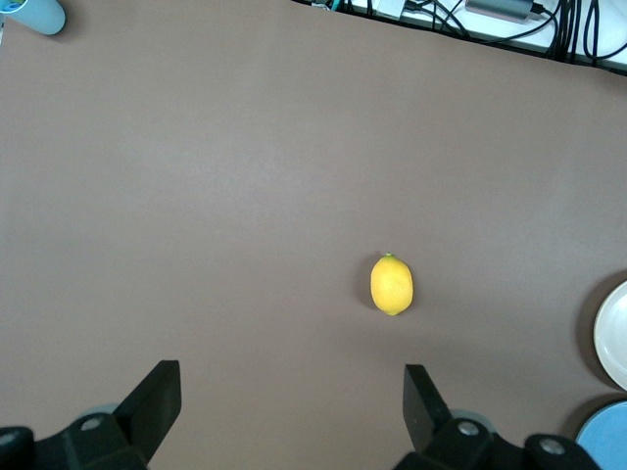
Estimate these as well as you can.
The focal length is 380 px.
The lemon stays put; if you carried the plate at (610, 325) there, would you move it right or left across the image?
(A) right
(B) left
(B) left
Is the lemon narrower than a width of 4.2 in?
(A) Yes
(B) No
(A) Yes
